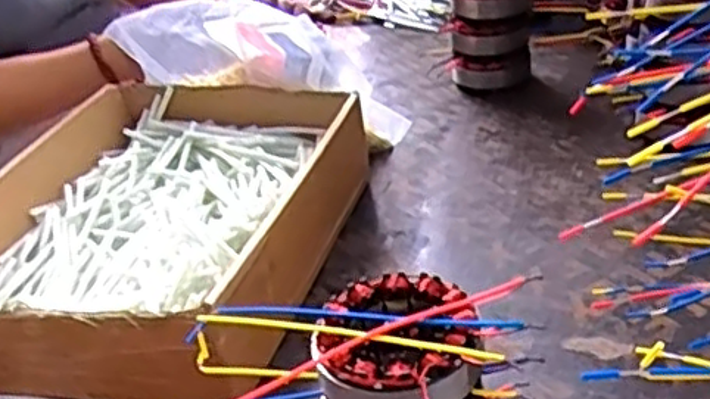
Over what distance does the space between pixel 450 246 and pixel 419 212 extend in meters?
0.056

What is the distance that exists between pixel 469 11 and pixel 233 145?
286 mm

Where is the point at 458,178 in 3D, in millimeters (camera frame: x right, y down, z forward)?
(95, -19, 761)

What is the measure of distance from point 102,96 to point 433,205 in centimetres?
30.4

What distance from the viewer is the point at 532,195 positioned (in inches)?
28.56

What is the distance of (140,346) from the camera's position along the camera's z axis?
0.512m

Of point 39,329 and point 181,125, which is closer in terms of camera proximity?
point 39,329

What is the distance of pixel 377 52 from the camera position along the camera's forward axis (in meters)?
1.035

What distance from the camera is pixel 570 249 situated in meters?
0.649

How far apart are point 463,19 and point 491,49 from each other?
4.1 cm

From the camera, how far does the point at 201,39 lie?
794 mm

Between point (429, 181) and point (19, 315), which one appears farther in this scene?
point (429, 181)

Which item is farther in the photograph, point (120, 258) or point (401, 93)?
point (401, 93)

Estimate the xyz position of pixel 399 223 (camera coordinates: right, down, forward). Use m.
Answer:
(0.039, 0.020, 0.718)

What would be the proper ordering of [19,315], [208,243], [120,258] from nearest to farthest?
[19,315] → [208,243] → [120,258]

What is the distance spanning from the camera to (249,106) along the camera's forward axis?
779mm

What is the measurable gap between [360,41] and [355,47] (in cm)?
1.3

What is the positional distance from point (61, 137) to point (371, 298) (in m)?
0.392

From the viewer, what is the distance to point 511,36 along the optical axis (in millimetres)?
876

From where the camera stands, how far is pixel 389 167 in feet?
2.619

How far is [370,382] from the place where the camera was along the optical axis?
15.73 inches

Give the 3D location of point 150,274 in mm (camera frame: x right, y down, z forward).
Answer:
(-135, 51, 582)

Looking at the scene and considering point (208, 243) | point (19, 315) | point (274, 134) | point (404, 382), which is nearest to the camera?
point (404, 382)
